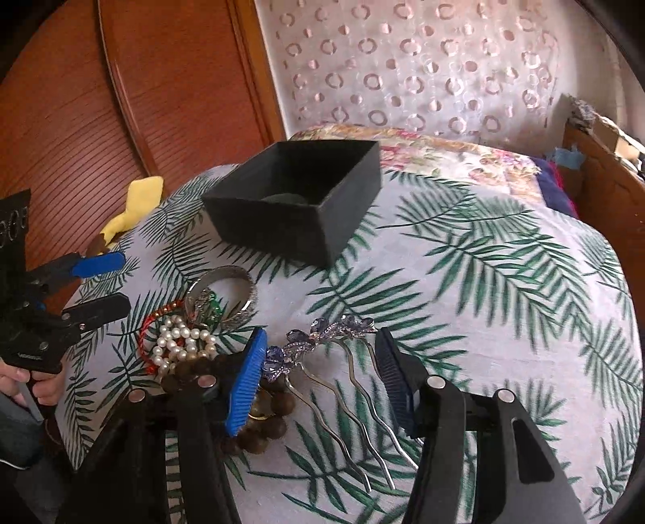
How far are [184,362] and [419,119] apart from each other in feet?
6.908

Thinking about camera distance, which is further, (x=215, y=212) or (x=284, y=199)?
(x=284, y=199)

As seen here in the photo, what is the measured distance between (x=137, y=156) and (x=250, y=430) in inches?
39.68

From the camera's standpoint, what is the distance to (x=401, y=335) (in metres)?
0.142

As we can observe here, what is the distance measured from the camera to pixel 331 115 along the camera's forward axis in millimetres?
1866

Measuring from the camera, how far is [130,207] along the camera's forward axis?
1.640ft

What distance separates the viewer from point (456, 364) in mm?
121

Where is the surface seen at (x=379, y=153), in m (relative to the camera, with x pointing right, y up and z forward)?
(0.056, 0.115, 0.217)

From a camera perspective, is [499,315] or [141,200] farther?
[141,200]

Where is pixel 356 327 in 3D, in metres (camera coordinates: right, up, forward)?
(0.019, -0.030, 0.129)

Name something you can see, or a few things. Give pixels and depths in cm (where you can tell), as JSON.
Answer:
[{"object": "purple-flowered hair comb", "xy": [326, 335], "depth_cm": 12.6}, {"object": "pearl bracelet", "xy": [181, 338]}, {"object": "yellow plush toy", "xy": [137, 198], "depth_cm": 51.1}, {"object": "silver bangle", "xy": [251, 299]}, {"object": "open black box", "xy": [273, 225], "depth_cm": 18.1}]

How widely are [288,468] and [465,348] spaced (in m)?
0.121

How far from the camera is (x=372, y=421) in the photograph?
111 mm

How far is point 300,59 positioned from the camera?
5.025 ft

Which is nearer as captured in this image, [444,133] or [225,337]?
[225,337]

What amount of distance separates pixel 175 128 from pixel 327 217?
3.296 feet

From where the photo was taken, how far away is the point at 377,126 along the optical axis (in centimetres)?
178.8

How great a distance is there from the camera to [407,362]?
0.088 m
